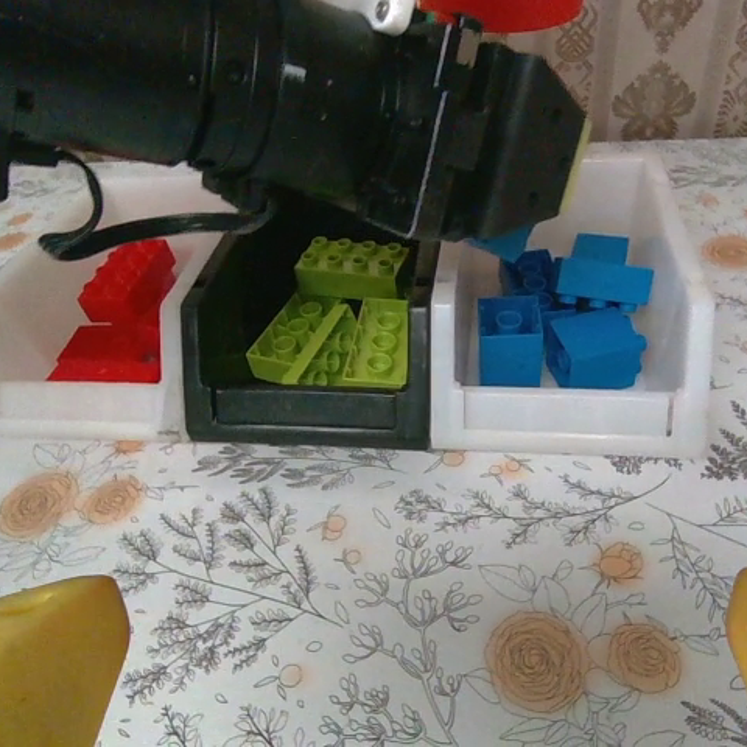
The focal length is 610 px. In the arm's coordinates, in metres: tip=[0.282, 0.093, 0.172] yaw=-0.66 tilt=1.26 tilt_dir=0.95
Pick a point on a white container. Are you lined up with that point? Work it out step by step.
White container: at (655, 419)
Where the gripper would land if lowered straight down: below the image
Offset right in the image ≈ 0.091 m
Offset up in the image ≈ 0.136 m
Image right, in the arm's axes = (cos(yaw), sin(yaw)) = (cos(-0.66), sin(-0.66)) = (0.790, -0.613)
Image up, in the arm's axes = (-sin(yaw), cos(yaw)) = (0.613, 0.790)
Move = offset right · image right + offset up · image up = 0.091 · (0.790, -0.613) + 0.136 · (0.613, 0.790) = (0.155, 0.052) m
Target = tip + move = (0.282, 0.093) + (0.155, 0.052) = (0.437, 0.145) m
Length of the move = √(0.155² + 0.052²) = 0.163 m
Lined up (within 0.02 m)? 0.163 ≥ 0.02, so no
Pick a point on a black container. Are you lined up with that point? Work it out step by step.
Black container: at (245, 287)
Where the gripper would land if lowered straight down: below the image
Offset right in the image ≈ -0.107 m
Offset up in the image ≈ 0.236 m
Image right, in the arm's axes = (cos(yaw), sin(yaw)) = (cos(-0.66), sin(-0.66)) = (0.790, -0.613)
Image up, in the arm's axes = (-sin(yaw), cos(yaw)) = (0.613, 0.790)
Move = offset right · image right + offset up · image up = -0.107 · (0.790, -0.613) + 0.236 · (0.613, 0.790) = (0.060, 0.252) m
Target = tip + move = (0.282, 0.093) + (0.060, 0.252) = (0.342, 0.345) m
Length of the move = √(0.060² + 0.252²) = 0.259 m
Lined up (within 0.02 m)? 0.259 ≥ 0.02, so no
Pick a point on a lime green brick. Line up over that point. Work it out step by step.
Lime green brick: at (344, 268)
Where the gripper would land if lowered straight down: below the image
Offset right in the image ≈ -0.054 m
Offset up in the image ≈ 0.258 m
Image right, in the arm's axes = (cos(yaw), sin(yaw)) = (cos(-0.66), sin(-0.66)) = (0.790, -0.613)
Image up, in the arm's axes = (-sin(yaw), cos(yaw)) = (0.613, 0.790)
Move = offset right · image right + offset up · image up = -0.054 · (0.790, -0.613) + 0.258 · (0.613, 0.790) = (0.115, 0.237) m
Target = tip + move = (0.282, 0.093) + (0.115, 0.237) = (0.397, 0.330) m
Length of the move = √(0.115² + 0.237²) = 0.263 m
Lined up to begin with (within 0.02 m)? 0.263 ≥ 0.02, so no
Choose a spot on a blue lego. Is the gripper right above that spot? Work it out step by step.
Blue lego: at (511, 333)
Where the gripper would land if lowered straight down: below the image
Offset right in the image ≈ 0.034 m
Offset up in the image ≈ 0.195 m
Image right, in the arm's axes = (cos(yaw), sin(yaw)) = (cos(-0.66), sin(-0.66)) = (0.790, -0.613)
Image up, in the arm's axes = (-sin(yaw), cos(yaw)) = (0.613, 0.790)
Move = offset right · image right + offset up · image up = 0.034 · (0.790, -0.613) + 0.195 · (0.613, 0.790) = (0.146, 0.133) m
Target = tip + move = (0.282, 0.093) + (0.146, 0.133) = (0.428, 0.226) m
Length of the move = √(0.146² + 0.133²) = 0.197 m
Lined up (within 0.02 m)? 0.197 ≥ 0.02, so no
